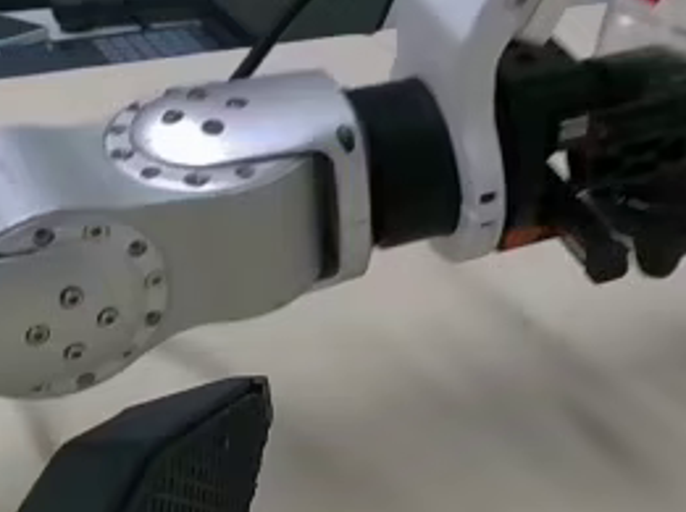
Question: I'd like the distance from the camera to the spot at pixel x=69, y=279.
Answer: ~0.272 metres.

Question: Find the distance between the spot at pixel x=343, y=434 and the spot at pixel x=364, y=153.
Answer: ~0.123 metres.

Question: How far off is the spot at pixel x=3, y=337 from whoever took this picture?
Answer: ~0.271 metres.

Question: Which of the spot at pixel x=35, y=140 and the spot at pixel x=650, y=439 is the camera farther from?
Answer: The spot at pixel x=650, y=439.

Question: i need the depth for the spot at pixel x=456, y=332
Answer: ~0.430 metres.

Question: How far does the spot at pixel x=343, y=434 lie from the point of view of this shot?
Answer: ~0.376 metres.

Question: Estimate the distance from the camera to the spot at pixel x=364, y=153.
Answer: ~0.296 metres.

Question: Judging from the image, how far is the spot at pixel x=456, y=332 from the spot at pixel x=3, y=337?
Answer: ~0.206 metres.

